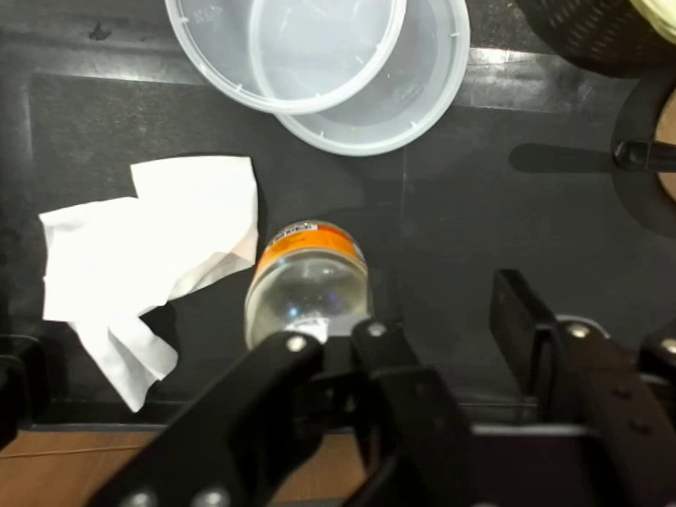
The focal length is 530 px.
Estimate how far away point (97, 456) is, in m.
0.377
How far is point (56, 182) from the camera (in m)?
0.295
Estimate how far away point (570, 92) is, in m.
0.306
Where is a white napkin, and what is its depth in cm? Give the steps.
Pixel: (143, 248)
Edge pixels: (74, 330), (220, 156)
Span in pixels = sqrt((220 - 74)^2 + (330 - 156)^2) = 227 px
Physical span: about 12.9 cm
Distance from the camera = focal length * physical span / span in pixels = 530 * 12.9 / 227 = 30.1 cm
